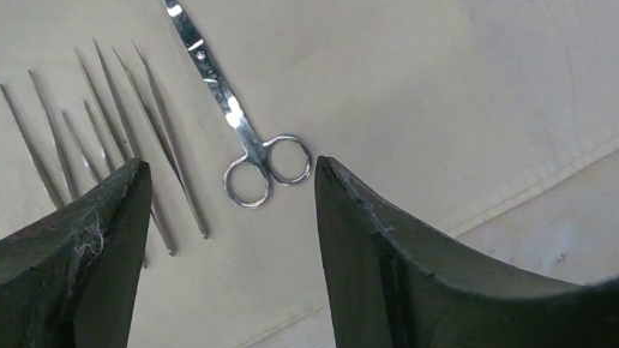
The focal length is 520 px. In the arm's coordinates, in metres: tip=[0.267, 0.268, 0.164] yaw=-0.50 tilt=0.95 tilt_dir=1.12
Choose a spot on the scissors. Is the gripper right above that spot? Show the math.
Scissors: at (258, 148)
Spot straight below the gripper: (252, 153)
Error right in the picture: about 0.004 m
Error up in the picture: about 0.003 m
Picture right, in the arm's axes = (cos(yaw), sin(yaw)) = (cos(-0.50), sin(-0.50)) = (0.878, -0.479)
Picture up, in the arm's axes = (-sin(yaw), cos(yaw)) = (0.479, 0.878)
Move = error right * picture right + error up * picture up = 0.004 * (0.878, -0.479) + 0.003 * (0.479, 0.878) = (0.005, 0.001) m
New position = tip + move = (0.267, 0.268) + (0.005, 0.001) = (0.272, 0.269) m
Distance to move = sqrt(0.005^2 + 0.001^2) = 0.005 m
Lined up (within 0.02 m)? 0.005 < 0.02, so yes
